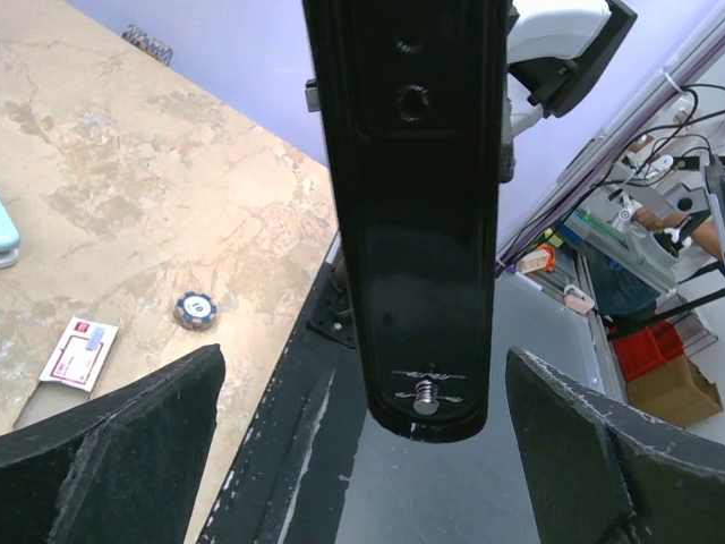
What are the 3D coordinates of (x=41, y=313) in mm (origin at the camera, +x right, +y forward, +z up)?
(-285, 445, -37)

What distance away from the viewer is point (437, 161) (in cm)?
9.4

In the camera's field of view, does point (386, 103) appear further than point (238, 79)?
No

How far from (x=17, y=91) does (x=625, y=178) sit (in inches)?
35.43

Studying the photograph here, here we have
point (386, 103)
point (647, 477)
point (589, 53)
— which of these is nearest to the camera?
point (647, 477)

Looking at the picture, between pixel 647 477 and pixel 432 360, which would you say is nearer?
pixel 647 477

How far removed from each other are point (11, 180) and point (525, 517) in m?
0.68

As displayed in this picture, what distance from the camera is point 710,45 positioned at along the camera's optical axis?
63.4 centimetres

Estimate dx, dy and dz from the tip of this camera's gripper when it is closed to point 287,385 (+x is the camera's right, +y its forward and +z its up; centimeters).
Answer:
(-8.0, 37.4, -9.6)

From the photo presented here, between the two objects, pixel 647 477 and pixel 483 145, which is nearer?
pixel 647 477

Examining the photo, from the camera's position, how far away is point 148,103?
0.72 m

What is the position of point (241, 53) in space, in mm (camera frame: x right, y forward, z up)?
(-197, 810, 358)

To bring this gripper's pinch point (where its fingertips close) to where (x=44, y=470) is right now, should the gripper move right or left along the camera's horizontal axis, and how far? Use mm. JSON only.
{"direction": "left", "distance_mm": 46}

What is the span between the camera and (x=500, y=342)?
2.523 ft

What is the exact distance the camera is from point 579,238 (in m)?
1.19

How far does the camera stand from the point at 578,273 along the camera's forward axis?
1109 millimetres

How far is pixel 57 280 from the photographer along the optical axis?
18.63 inches

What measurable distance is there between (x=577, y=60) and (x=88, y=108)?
0.60 m

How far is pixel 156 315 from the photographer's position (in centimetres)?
50.2

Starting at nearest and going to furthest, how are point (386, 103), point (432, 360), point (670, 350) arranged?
point (386, 103) → point (432, 360) → point (670, 350)

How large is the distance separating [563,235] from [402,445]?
31.14 inches

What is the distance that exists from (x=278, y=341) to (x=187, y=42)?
0.56m

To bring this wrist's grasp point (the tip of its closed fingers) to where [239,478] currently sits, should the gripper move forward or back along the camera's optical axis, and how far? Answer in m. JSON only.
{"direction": "forward", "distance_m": 0.285}

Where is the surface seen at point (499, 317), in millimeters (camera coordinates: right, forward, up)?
(233, 815, -78)

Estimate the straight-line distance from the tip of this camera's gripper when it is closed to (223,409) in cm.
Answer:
36.6

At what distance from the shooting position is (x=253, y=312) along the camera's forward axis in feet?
1.86

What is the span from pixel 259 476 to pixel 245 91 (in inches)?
25.51
